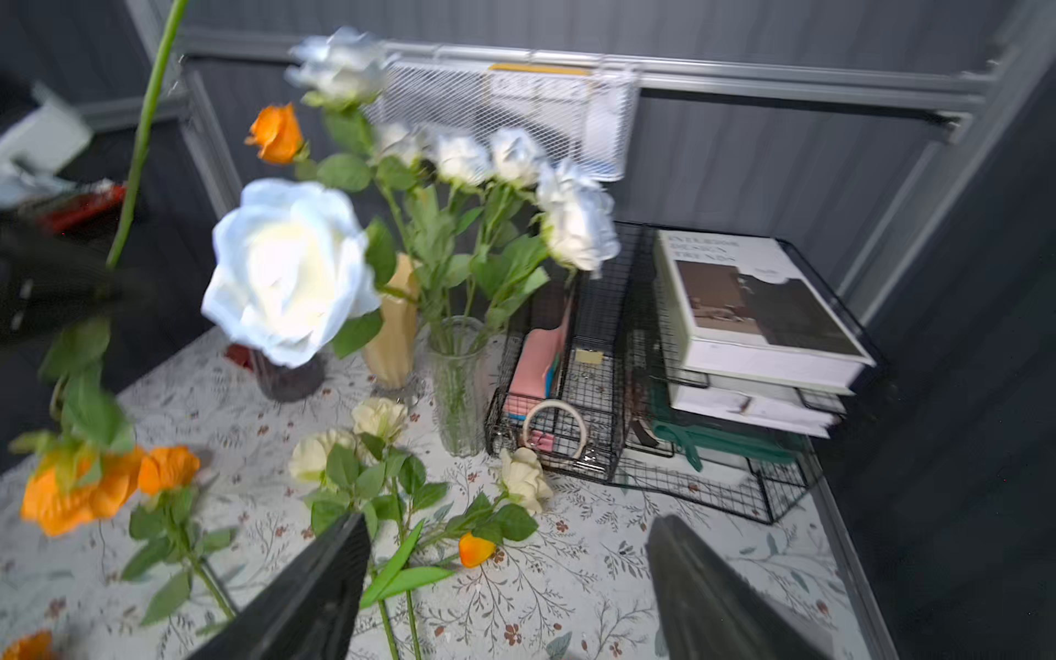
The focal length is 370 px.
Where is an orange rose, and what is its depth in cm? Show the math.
Position in the image: (170, 466)
Edge pixels: (161, 448), (173, 488)
Apparent size = sqrt((173 - 161)^2 + (488 - 448)^2) = 42 px
Physical size ≈ 5.5 cm
Distance from the camera = focal length * physical size / apparent size = 370 * 5.5 / 42 = 48.5 cm
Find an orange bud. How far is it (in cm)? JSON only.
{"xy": [474, 548], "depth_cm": 44.0}
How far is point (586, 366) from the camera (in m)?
0.73
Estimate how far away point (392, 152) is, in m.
0.41
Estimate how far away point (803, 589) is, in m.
0.44
